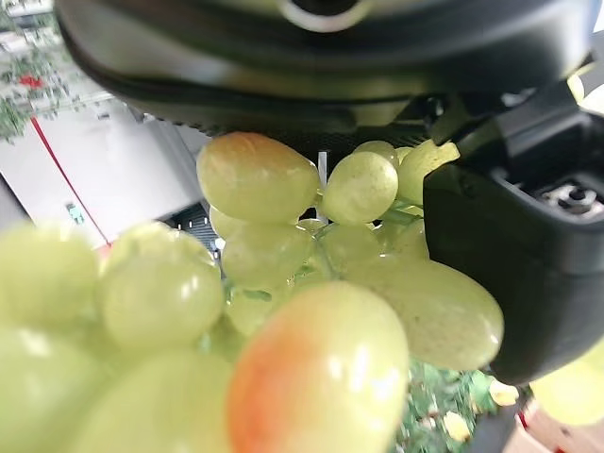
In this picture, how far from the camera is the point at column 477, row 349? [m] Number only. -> 0.065
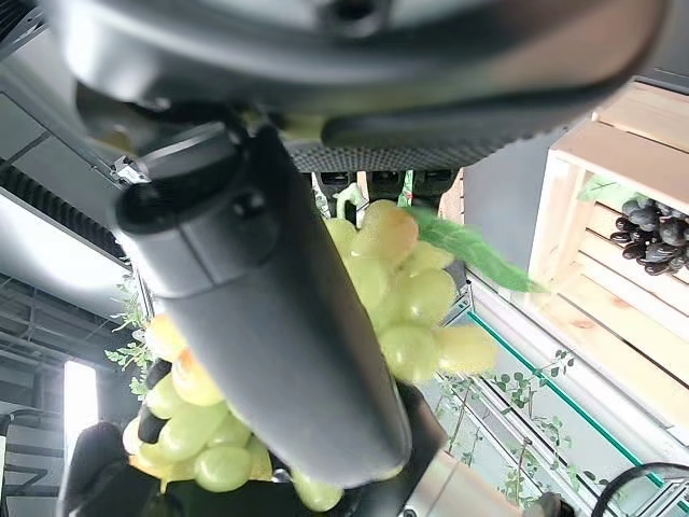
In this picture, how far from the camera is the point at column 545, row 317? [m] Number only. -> 0.634
